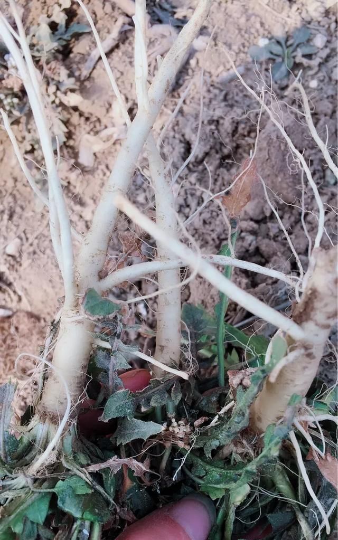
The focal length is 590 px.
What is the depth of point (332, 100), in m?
0.323
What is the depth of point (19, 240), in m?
0.316
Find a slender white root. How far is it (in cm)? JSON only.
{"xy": [163, 253], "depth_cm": 22.4}
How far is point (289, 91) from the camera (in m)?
0.323
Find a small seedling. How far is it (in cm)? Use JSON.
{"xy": [284, 51], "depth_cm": 32.8}
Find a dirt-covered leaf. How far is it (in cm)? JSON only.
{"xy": [240, 470], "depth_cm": 20.7}
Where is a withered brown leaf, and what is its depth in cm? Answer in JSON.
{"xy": [241, 188], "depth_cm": 22.2}
